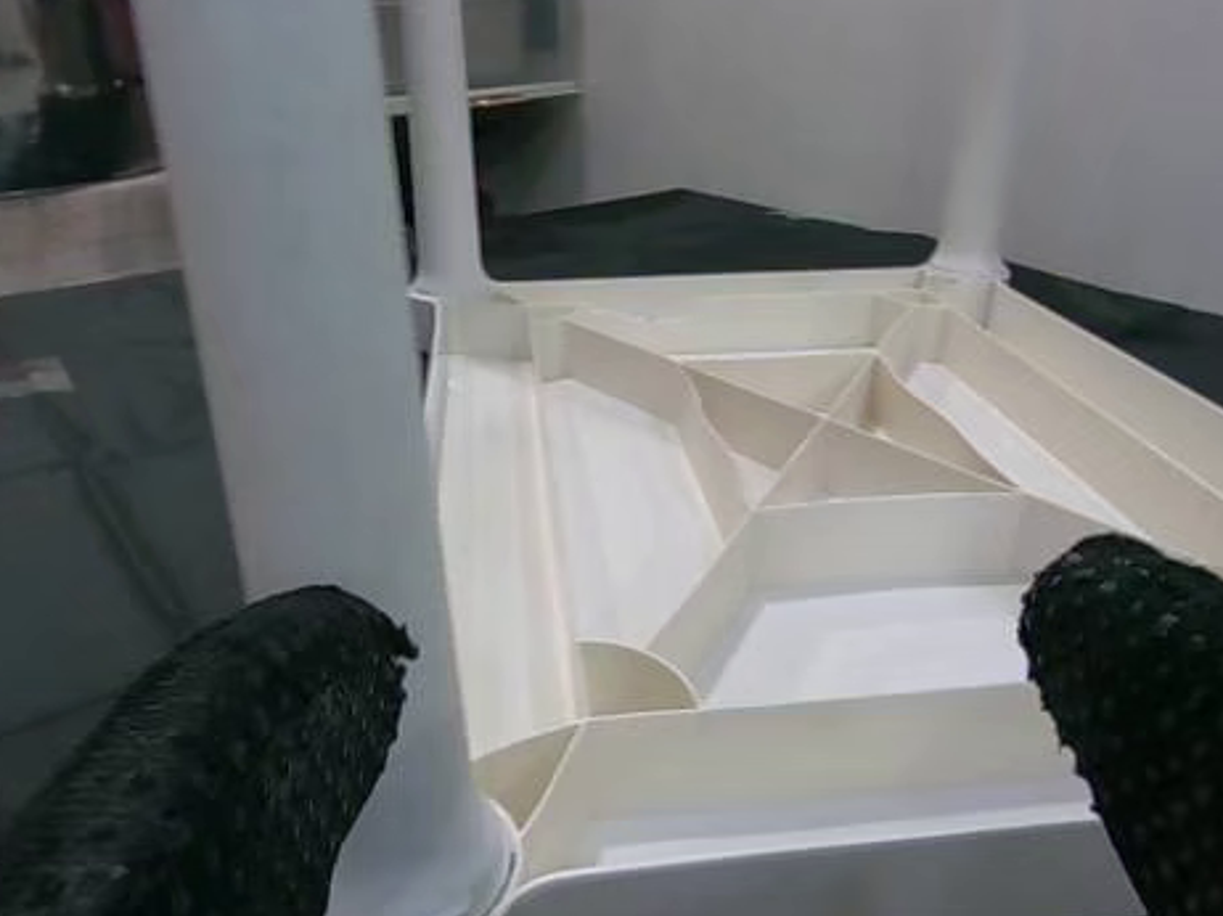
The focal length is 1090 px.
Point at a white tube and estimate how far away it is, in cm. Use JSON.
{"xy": [252, 1], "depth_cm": 15.2}
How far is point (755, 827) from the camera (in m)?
0.23
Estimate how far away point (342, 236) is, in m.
0.17
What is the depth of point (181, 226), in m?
0.17
